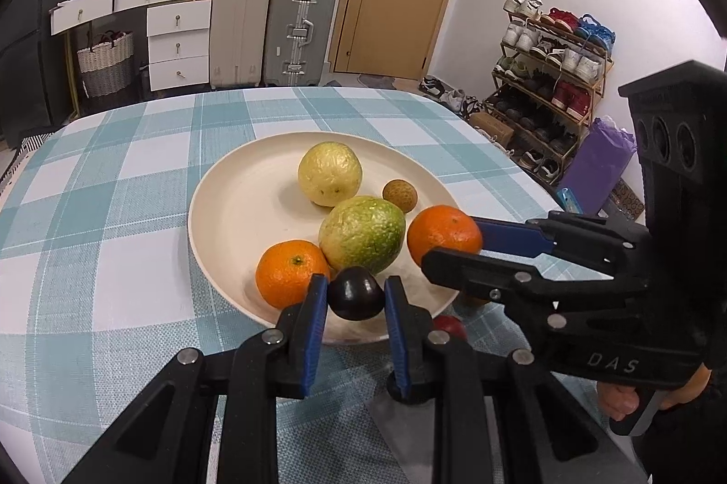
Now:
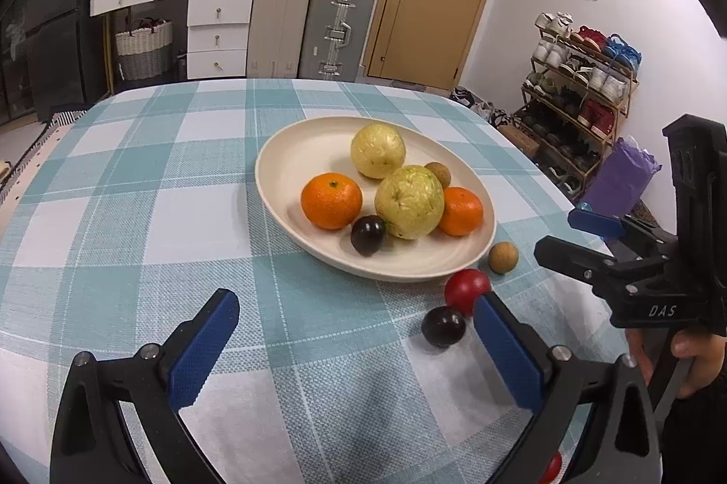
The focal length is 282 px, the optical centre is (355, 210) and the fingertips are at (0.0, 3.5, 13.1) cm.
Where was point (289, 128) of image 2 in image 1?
[233, 154]
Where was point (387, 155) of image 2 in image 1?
[338, 182]
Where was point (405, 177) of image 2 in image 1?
[353, 213]
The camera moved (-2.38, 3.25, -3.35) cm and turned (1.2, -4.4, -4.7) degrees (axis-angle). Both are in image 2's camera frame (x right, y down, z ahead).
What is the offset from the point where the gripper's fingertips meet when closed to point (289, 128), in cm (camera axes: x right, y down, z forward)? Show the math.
Same point in image 1: (233, 154)
Lens distortion: too large to triangulate
Depth by eye ≈ 28.2 cm
Right of the camera ≈ -6.9 cm
Down from the camera ≈ -8.6 cm
From the fingertips = (right, down, depth) - fingertips = (-6.9, -8.6, 28.2) - (0.0, 3.5, 13.1) = (-6.9, -12.1, 15.1) cm
If I closed now, would that point be between the fingertips? no
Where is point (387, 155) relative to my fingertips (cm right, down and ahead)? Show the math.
Same point in image 1: (338, 182)
Lens distortion: small
With the camera's turn undone = (338, 182) rotated by (-1.2, 4.4, 4.7) degrees = (362, 188)
Shift in y = 188 - 155 = 33 px
Pixels from centre = 188 - 210 = -22 px
Depth = (focal length * move down - pixels from centre * move ahead) / shift = (282 * 3.25 - (-22) * (-3.35)) / 33 = (916.5 - 73.7) / 33 = 842.8 / 33 = 25.5 cm
Right of the camera = (x - centre x) * depth / focal length = (387 - 355) * 25.5 / 282 = 2.9 cm
Down from the camera = (y - centre y) * depth / focal length = (155 - 210) * 25.5 / 282 = -5.0 cm
From the fingertips = (right, down, depth) - fingertips = (2.9, -5.0, 25.5) - (0.0, 3.5, 13.1) = (2.9, -8.5, 12.4) cm
If I closed now, would that point be between the fingertips? no
